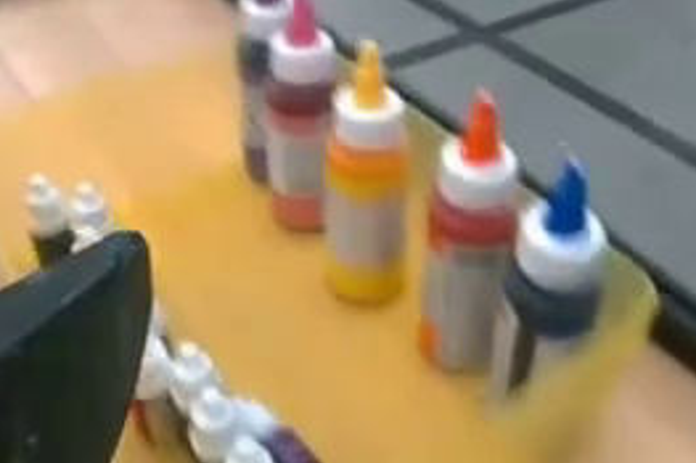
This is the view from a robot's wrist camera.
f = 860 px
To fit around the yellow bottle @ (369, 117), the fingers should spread 3.3 cm.
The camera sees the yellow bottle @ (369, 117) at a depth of 33.3 cm.
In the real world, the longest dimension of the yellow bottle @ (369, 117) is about 11.4 cm.
